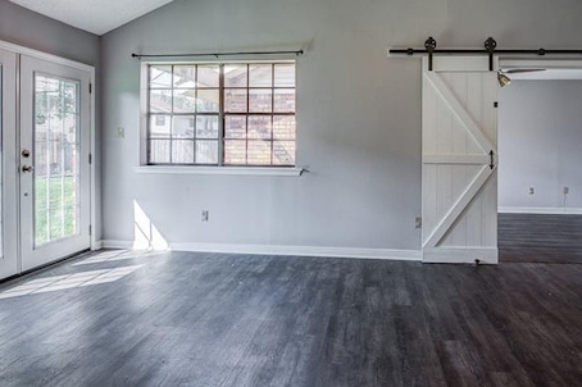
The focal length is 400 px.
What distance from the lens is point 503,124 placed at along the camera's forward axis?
297 inches

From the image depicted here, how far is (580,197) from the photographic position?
720 cm

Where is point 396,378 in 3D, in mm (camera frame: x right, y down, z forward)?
(569, 979, 2161)

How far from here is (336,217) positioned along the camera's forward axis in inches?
179

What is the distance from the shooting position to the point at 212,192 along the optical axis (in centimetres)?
483

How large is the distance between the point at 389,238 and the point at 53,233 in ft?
11.7

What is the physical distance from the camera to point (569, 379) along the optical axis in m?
2.07

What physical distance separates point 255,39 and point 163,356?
3.41 meters

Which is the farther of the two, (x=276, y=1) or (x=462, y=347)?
(x=276, y=1)

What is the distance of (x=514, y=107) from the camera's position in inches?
290

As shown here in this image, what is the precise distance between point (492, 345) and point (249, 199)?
3.00 metres

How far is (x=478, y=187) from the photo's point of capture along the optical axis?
4175 mm

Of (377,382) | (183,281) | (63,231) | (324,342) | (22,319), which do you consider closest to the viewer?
(377,382)

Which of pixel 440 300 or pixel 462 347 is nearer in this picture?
pixel 462 347

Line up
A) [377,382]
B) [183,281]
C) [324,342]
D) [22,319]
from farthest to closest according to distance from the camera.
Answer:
[183,281]
[22,319]
[324,342]
[377,382]

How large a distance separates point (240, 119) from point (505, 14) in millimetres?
3178

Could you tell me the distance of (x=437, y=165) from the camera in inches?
166

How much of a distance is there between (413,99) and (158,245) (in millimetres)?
3433

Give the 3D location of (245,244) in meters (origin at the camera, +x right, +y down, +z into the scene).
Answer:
(-0.51, 0.58, 4.80)

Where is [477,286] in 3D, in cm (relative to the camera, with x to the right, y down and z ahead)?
(169, 84, 355)

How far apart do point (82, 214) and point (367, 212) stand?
10.7 feet

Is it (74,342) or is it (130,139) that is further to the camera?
(130,139)

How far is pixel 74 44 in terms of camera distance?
4.59 m
